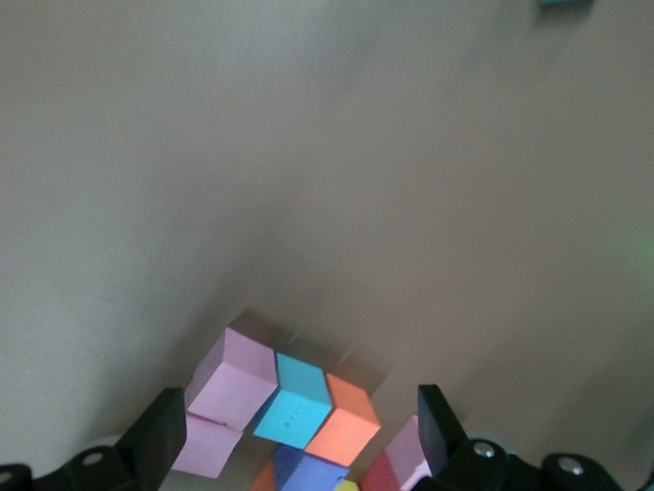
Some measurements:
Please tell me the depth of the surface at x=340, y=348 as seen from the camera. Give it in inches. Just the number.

17.6

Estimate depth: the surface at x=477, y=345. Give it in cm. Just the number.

48.5

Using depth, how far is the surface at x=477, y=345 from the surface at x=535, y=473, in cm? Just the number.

41.0

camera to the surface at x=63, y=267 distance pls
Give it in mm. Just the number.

357

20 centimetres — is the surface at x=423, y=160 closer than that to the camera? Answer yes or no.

no

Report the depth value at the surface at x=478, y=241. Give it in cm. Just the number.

43.4

